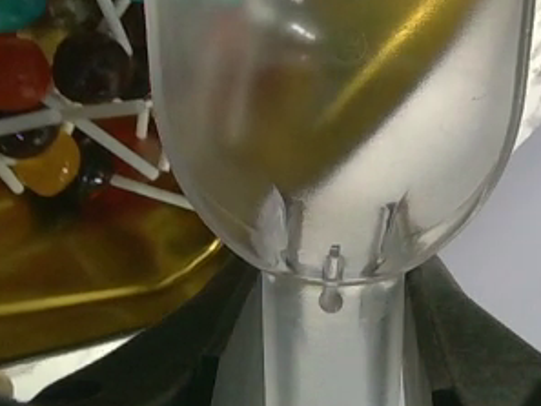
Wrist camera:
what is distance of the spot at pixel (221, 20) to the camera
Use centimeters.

Roughly 11.1 centimeters.

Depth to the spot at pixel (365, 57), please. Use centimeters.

Roughly 11.0 centimeters.

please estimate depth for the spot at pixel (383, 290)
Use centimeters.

Roughly 12.2 centimeters.

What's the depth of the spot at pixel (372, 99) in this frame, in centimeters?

Roughly 11.2 centimeters.

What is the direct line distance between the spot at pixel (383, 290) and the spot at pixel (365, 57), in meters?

Roughly 0.040 meters.

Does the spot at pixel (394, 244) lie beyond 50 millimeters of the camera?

Yes.

